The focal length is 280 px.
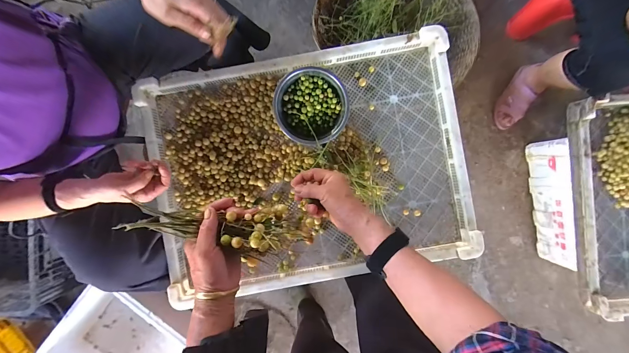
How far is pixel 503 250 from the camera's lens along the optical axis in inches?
42.07

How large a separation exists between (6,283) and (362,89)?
4.897ft

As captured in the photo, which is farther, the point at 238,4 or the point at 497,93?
the point at 497,93

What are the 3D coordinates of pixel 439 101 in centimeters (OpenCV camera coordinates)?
(32.7, -19.7, 73.2)

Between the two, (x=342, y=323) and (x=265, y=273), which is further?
(x=342, y=323)

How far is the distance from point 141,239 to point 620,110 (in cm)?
128.1

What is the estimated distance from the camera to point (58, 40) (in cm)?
57.2

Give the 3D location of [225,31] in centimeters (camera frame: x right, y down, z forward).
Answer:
(-12.4, -20.1, 38.9)

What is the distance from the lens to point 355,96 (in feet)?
2.44

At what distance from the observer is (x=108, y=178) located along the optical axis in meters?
0.52

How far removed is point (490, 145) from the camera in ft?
3.61

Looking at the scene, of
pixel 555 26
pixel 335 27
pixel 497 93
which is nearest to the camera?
pixel 335 27

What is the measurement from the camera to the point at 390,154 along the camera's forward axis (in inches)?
29.77

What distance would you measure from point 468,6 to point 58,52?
110.3cm

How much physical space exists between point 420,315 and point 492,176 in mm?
984

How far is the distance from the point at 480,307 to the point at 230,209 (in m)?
0.30

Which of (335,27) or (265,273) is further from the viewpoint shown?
(335,27)

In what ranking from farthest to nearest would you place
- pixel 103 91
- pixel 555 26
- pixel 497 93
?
pixel 497 93 > pixel 555 26 > pixel 103 91

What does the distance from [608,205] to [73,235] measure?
1331 millimetres

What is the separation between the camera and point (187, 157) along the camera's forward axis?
74.8 centimetres

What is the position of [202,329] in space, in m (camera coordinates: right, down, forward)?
(-0.128, 0.176, 0.320)

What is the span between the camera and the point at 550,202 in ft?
3.19

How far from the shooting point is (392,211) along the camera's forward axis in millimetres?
754
